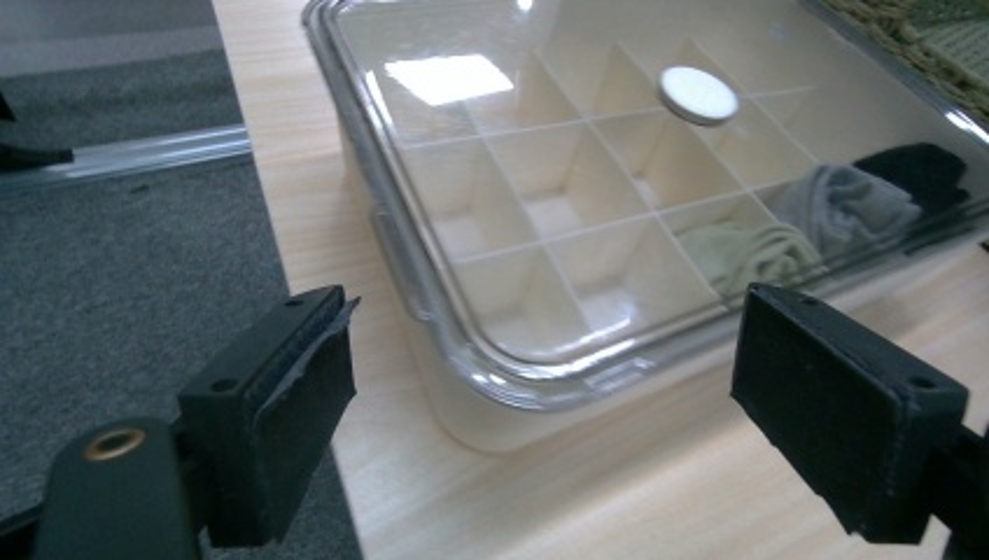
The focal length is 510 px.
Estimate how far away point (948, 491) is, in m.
0.06
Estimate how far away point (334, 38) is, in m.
0.20
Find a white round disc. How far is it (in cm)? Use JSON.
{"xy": [698, 94], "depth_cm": 21.7}
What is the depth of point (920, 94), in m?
0.27
